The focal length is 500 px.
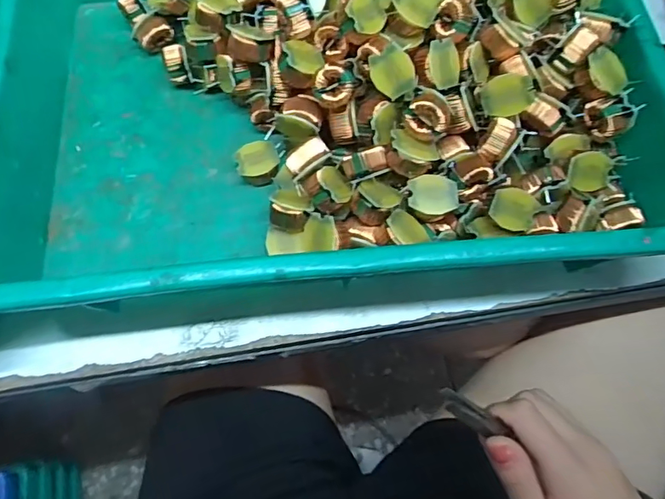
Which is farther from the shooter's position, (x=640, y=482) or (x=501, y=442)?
(x=640, y=482)

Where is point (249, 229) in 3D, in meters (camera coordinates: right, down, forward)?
(-0.059, -0.015, 0.348)

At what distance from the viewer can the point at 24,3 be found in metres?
0.319

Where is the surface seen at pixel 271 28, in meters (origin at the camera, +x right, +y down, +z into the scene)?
(-0.045, -0.161, 0.343)

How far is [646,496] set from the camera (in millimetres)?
441

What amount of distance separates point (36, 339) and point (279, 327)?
157 mm

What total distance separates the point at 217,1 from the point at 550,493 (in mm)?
369

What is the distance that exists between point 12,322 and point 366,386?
805 millimetres

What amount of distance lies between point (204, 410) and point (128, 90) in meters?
0.292

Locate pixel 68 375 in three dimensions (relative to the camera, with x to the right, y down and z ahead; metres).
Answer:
(-0.167, 0.077, 0.318)

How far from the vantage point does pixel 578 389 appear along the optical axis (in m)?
0.452

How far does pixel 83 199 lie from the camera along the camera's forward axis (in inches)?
13.66

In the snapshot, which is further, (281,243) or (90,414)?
(90,414)

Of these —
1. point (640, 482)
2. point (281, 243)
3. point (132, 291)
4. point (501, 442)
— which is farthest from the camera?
point (640, 482)

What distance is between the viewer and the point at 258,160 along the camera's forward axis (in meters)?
0.344

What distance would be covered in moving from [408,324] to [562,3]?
24.0 centimetres

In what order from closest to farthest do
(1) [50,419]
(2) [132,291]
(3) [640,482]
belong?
(2) [132,291], (3) [640,482], (1) [50,419]

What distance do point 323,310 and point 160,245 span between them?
12.0 centimetres

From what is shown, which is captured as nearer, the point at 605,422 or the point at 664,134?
the point at 664,134

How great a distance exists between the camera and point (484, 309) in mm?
343

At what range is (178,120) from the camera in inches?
14.58

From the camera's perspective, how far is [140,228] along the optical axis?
345mm

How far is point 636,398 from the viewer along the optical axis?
445 mm
